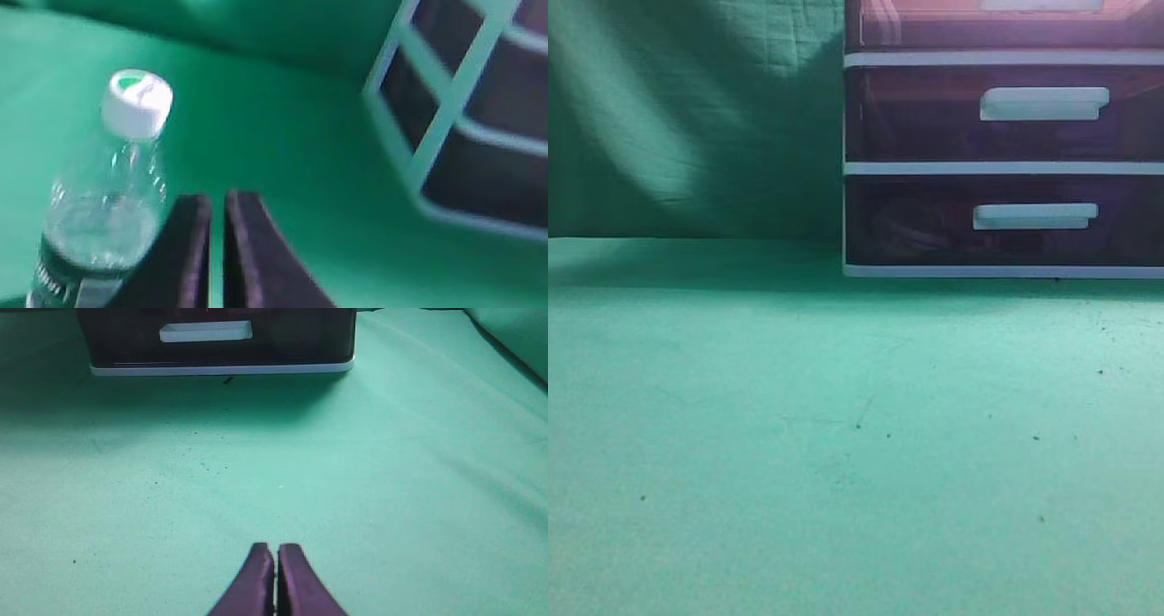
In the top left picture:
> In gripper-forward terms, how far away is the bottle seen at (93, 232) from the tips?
17.9 cm
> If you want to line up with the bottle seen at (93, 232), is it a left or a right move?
left
